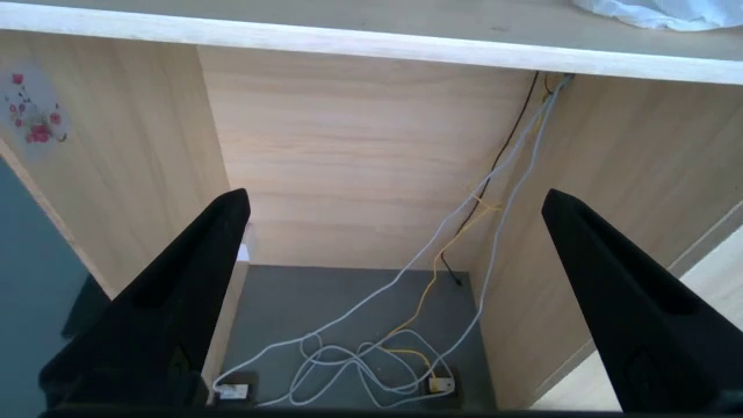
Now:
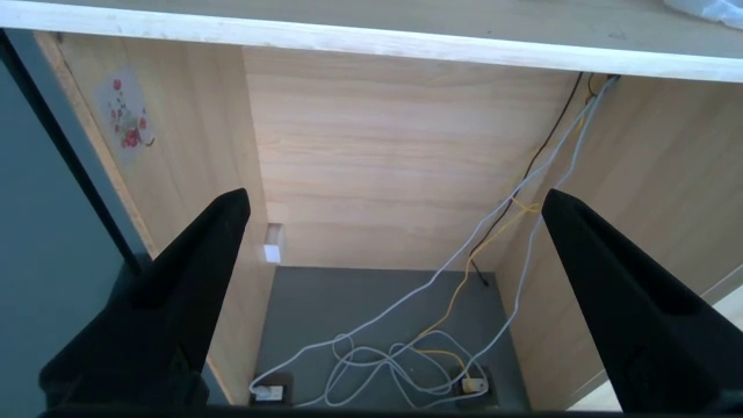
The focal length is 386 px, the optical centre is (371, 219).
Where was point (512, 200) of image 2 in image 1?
[476, 198]
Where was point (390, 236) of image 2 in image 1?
[360, 235]
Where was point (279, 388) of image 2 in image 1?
[244, 386]
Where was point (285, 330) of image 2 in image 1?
[253, 328]
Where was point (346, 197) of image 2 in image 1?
[312, 196]
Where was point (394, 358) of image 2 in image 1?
[361, 357]
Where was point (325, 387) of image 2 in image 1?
[290, 386]
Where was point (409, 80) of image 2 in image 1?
[365, 78]
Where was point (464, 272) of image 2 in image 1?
[433, 271]
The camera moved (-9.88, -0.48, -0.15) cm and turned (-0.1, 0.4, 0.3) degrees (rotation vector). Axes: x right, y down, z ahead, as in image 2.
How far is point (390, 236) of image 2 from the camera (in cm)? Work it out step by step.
In image 1: (360, 235)
Lens distortion: small
Without the rotation = (360, 235) rotated by (0.1, -0.4, -0.3) degrees = (357, 234)
Parallax in x = 357 - 390 = -33 px
Pixels from centre = 357 - 371 = -14 px
Depth = (focal length * move right - pixels from centre * move ahead) / parallax = (386 * (-9.88) - (-14) * (-0.15)) / (-33) = (-3813.68 - 2.1) / (-33) = -3815.78 / (-33) = 115.6 cm
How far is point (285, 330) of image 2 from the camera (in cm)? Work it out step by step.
In image 1: (253, 328)
Lens distortion: small
Without the rotation = (253, 328) rotated by (0.1, -0.4, -0.3) degrees = (251, 328)
Parallax in x = 251 - 285 = -34 px
Pixels from centre = 251 - 371 = -120 px
Depth = (focal length * move right - pixels from centre * move ahead) / parallax = (386 * (-9.88) - (-120) * (-0.15)) / (-34) = (-3813.68 - 18) / (-34) = -3831.68 / (-34) = 112.7 cm
